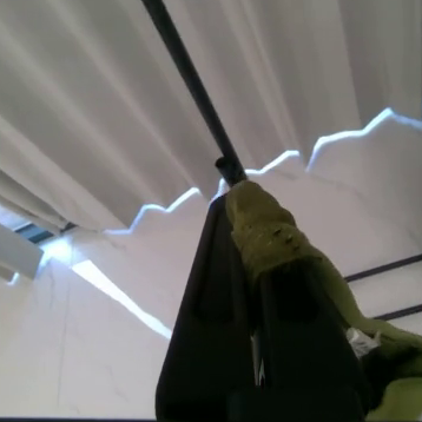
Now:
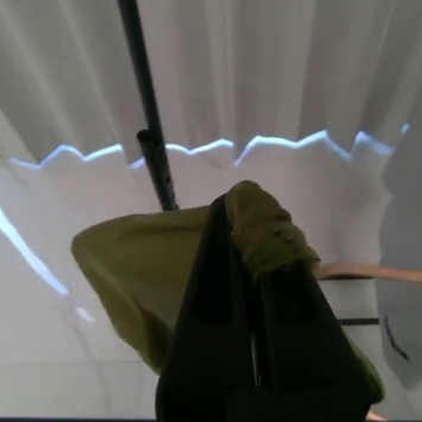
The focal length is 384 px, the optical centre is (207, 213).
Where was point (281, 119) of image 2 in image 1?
[338, 112]
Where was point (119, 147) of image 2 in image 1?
[195, 190]
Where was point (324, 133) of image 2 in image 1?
[389, 110]
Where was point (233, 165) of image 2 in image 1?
[305, 172]
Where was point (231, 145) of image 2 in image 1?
[298, 153]
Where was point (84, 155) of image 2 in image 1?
[165, 207]
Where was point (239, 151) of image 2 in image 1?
[308, 156]
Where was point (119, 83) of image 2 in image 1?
[179, 132]
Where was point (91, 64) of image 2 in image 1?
[150, 124]
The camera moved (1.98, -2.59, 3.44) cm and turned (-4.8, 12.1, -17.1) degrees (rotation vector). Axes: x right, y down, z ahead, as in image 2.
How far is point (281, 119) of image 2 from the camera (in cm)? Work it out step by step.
Same point in image 1: (338, 112)
Lens distortion: small
Without the rotation = (338, 112) rotated by (4.8, -12.1, 17.1) degrees = (283, 114)
Parallax in y = 114 − 119 = -5 px, too small to triangulate
Depth ≈ 143.6 cm
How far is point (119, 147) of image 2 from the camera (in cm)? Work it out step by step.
Same point in image 1: (195, 190)
Lens distortion: small
Without the rotation = (195, 190) rotated by (4.8, -12.1, 17.1) degrees = (125, 142)
Parallax in x = 125 − 119 = 6 px, too small to triangulate
Depth ≈ 155.1 cm
